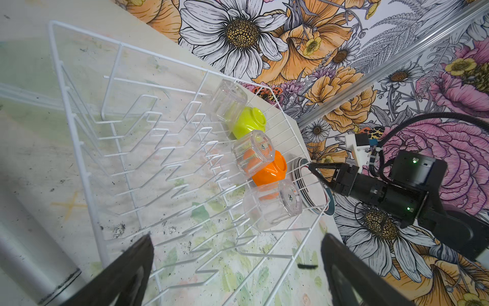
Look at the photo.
Input: Q: lateral offset of the orange bowl at (272, 173) from the end effector's fingertips. (Unit: cm) Reply in plain English.
Output: About 8.2 cm right, I think.
Input: How far am I from the lime-green bowl at (252, 120), measured at the fingertips? (Unit: cm) Reply in plain English.
Output: The gap is 36.0 cm.
Input: Determine the axial distance between the fingertips and the orange bowl at (272, 173). (Unit: cm) Reply in plain English.
Output: Looks like 26.2 cm.
